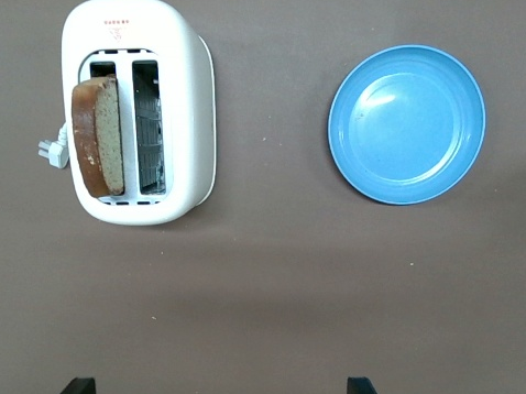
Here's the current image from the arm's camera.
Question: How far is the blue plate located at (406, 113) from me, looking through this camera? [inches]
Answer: 21.6 in.

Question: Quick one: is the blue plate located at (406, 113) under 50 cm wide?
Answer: Yes.

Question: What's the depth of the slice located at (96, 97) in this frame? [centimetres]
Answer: 35.4 cm.

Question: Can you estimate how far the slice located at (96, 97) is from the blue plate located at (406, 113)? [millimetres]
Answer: 385 mm.

